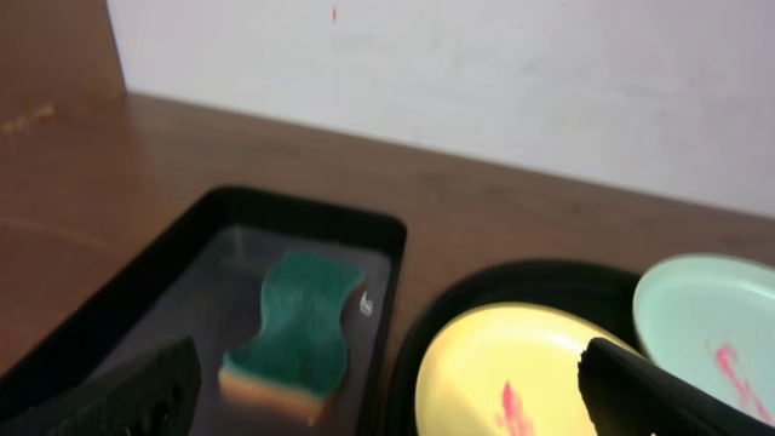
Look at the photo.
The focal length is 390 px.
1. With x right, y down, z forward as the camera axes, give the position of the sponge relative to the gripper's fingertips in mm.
[-62, 57, 136]
